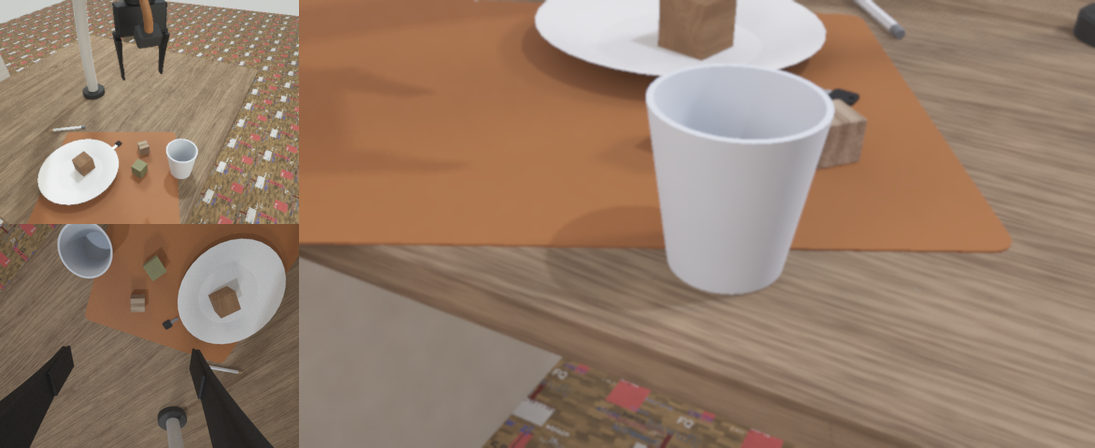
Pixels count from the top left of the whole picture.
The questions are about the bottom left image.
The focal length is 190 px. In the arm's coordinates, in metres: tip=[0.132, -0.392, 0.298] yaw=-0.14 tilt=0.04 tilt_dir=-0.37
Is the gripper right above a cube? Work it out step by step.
Cube: at (137, 302)
Spot straight below the gripper: (138, 272)
Gap right in the picture ≈ -0.002 m
Gap up in the picture ≈ -0.055 m
Picture right, in the arm's axes = (cos(yaw), sin(yaw)) = (cos(-0.14), sin(-0.14)) = (0.990, -0.140)
Picture up, in the arm's axes = (-sin(yaw), cos(yaw)) = (0.140, 0.990)
Move = gap right × picture right + gap up × picture up = -0.002 × (0.990, -0.140) + (-0.055) × (0.140, 0.990) = (-0.010, -0.054) m
New position = tip + move = (0.132, -0.392) + (-0.010, -0.054) = (0.122, -0.446) m
Length of the move = √((-0.010)² + (-0.054)²) = 0.055 m
Lined up (within 0.02 m)? 0.055 ≥ 0.02, so no
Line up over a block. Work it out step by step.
Block: at (154, 267)
Spot straight below the gripper: (138, 272)
Gap right in the picture ≈ 0.029 m
Gap up in the picture ≈ 0.014 m
Picture right, in the arm's axes = (cos(yaw), sin(yaw)) = (cos(-0.14), sin(-0.14)) = (0.990, -0.140)
Picture up, in the arm's axes = (-sin(yaw), cos(yaw)) = (0.140, 0.990)
Move = gap right × picture right + gap up × picture up = 0.029 × (0.990, -0.140) + 0.014 × (0.140, 0.990) = (0.031, 0.010) m
New position = tip + move = (0.132, -0.392) + (0.031, 0.010) = (0.163, -0.382) m
Length of the move = √(0.031² + 0.010²) = 0.033 m
Lined up before the move (within 0.02 m)? 0.033 ≥ 0.02, so no
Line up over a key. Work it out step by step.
Key: at (169, 323)
Spot straight below the gripper: (138, 272)
Gap right in the picture ≈ 0.071 m
Gap up in the picture ≈ -0.111 m
Picture right, in the arm's axes = (cos(yaw), sin(yaw)) = (cos(-0.14), sin(-0.14)) = (0.990, -0.140)
Picture up, in the arm's axes = (-sin(yaw), cos(yaw)) = (0.140, 0.990)
Move = gap right × picture right + gap up × picture up = 0.071 × (0.990, -0.140) + (-0.111) × (0.140, 0.990) = (0.055, -0.120) m
New position = tip + move = (0.132, -0.392) + (0.055, -0.120) = (0.187, -0.512) m
Length of the move = √(0.055² + (-0.120)²) = 0.132 m
Lined up before the move (within 0.02 m)? 0.132 ≥ 0.02, so no
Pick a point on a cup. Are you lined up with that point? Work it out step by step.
Cup: at (85, 249)
Spot straight below the gripper: (138, 272)
Gap right in the picture ≈ -0.102 m
Gap up in the picture ≈ 0.039 m
Picture right, in the arm's axes = (cos(yaw), sin(yaw)) = (cos(-0.14), sin(-0.14)) = (0.990, -0.140)
Picture up, in the arm's axes = (-sin(yaw), cos(yaw)) = (0.140, 0.990)
Move = gap right × picture right + gap up × picture up = -0.102 × (0.990, -0.140) + 0.039 × (0.140, 0.990) = (-0.096, 0.053) m
New position = tip + move = (0.132, -0.392) + (-0.096, 0.053) = (0.036, -0.339) m
Length of the move = √((-0.096)² + 0.053²) = 0.110 m
Lined up (within 0.02 m)? 0.110 ≥ 0.02, so no
